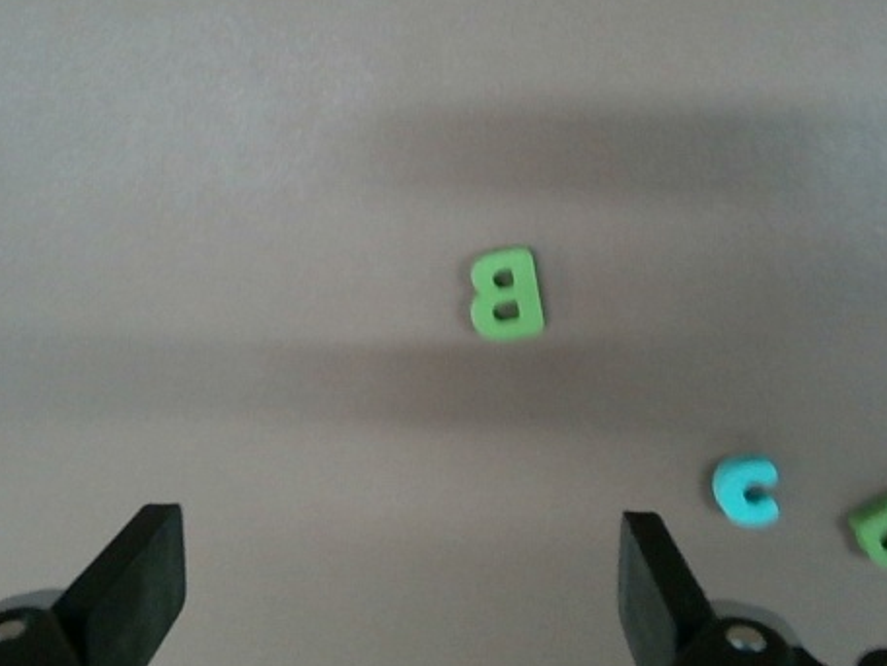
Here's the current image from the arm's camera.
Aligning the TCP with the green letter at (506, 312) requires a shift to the right.
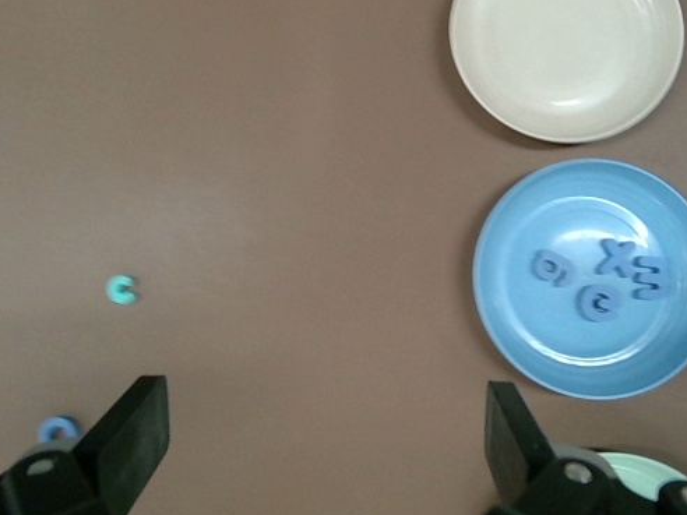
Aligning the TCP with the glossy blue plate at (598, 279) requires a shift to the right.
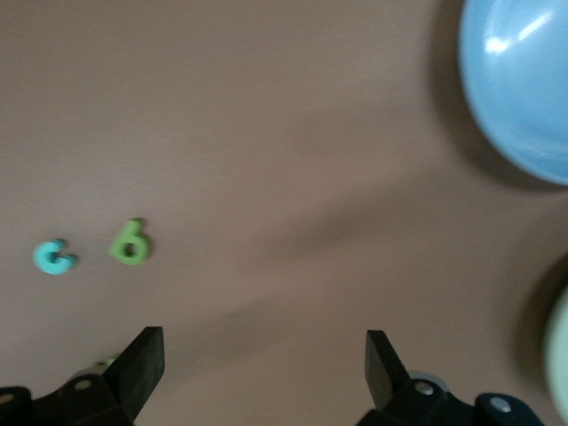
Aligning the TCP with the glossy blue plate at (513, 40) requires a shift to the right.
